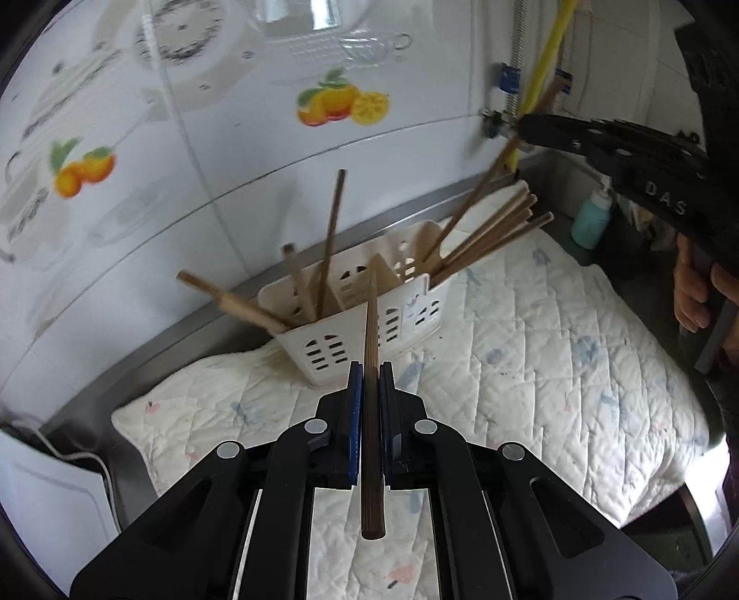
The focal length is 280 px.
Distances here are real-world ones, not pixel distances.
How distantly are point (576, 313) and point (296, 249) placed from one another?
423mm

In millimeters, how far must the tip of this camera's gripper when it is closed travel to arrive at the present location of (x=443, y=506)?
83

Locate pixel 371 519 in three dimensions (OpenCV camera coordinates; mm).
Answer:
(0, 64, 64)

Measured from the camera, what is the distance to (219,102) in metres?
0.162

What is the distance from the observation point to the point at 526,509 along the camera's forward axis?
1.70 inches

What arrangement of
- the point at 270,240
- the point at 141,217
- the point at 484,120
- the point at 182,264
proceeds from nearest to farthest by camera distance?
the point at 141,217
the point at 182,264
the point at 270,240
the point at 484,120

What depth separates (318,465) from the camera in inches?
2.70

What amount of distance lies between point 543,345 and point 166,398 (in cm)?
51.7

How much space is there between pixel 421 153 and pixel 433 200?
0.249 feet

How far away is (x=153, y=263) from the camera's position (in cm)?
21.6

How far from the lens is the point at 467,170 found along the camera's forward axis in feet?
1.281

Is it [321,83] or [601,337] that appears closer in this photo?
[321,83]

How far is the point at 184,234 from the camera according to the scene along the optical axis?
0.222 m

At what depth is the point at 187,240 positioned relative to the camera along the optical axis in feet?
0.748

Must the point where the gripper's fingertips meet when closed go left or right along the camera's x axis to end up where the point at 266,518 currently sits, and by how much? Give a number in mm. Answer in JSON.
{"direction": "left", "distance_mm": 23}

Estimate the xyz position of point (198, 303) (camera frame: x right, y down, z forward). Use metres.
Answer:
(-0.198, 0.005, 0.281)

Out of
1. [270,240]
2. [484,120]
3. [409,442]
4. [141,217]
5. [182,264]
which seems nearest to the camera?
[409,442]

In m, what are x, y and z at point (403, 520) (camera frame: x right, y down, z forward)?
(0.033, 0.239, 0.237)

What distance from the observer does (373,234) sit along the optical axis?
1.126ft

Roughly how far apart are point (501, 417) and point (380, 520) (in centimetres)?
29.1

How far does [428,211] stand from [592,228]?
36.1 cm

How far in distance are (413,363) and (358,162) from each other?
0.249 metres

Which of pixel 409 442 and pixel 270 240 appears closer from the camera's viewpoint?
pixel 409 442

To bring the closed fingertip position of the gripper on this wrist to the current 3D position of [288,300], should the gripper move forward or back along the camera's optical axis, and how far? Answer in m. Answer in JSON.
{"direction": "forward", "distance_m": 0.147}

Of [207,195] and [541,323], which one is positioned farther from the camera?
[541,323]

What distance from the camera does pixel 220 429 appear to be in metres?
0.304

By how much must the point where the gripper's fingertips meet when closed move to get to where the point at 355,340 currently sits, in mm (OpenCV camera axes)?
(-17, 7, 150)
